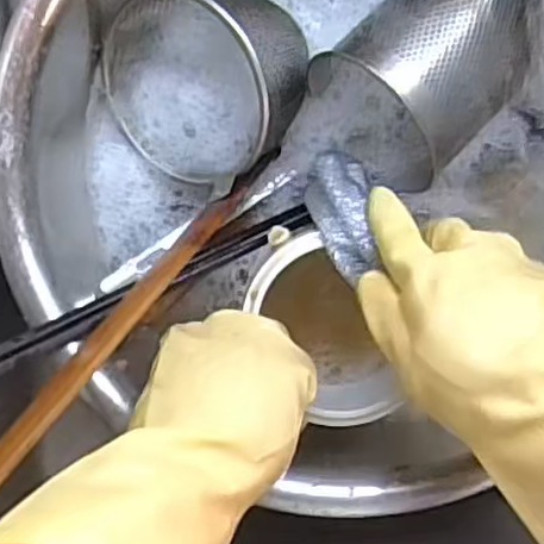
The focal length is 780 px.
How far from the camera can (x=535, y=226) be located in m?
0.583

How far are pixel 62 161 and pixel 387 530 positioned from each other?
1.126ft

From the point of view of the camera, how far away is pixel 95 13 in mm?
544

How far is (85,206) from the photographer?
1.869ft

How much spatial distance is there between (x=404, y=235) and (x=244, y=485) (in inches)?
6.51

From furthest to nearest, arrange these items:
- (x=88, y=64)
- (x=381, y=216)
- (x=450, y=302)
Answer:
(x=88, y=64) > (x=381, y=216) > (x=450, y=302)

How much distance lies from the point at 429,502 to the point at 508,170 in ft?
0.838

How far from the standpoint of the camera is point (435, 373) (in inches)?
15.46

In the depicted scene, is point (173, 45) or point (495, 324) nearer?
point (495, 324)

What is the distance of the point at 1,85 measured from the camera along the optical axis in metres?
0.487

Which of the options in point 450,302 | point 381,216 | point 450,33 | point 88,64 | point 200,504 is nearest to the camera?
point 200,504

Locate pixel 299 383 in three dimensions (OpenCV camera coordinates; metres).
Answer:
(0.015, 0.061, 0.426)

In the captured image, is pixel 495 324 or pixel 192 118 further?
pixel 192 118

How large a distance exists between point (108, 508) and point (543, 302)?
23.5cm

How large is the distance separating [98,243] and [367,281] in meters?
0.224

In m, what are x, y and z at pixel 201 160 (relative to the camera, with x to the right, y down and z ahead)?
(-0.052, -0.082, 0.579)

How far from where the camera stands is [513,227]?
587mm

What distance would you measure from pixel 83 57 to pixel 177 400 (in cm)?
26.8

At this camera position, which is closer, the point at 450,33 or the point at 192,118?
the point at 450,33

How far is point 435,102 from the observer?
50.1cm

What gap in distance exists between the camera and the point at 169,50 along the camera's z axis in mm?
582

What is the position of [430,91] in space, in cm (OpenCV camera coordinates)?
(10.2, -11.7, 50.1)

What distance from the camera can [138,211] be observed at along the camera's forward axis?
0.577 meters
